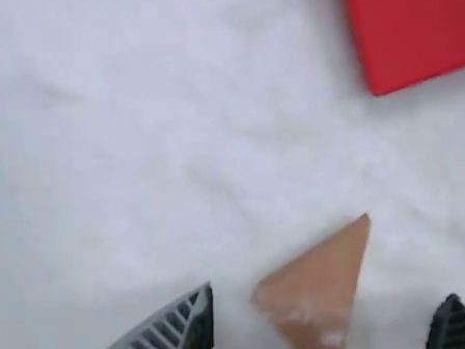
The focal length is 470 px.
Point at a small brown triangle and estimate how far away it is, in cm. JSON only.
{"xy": [316, 295], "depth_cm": 12.3}
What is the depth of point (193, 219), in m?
0.122
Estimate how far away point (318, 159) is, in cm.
11.4
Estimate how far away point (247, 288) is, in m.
0.128
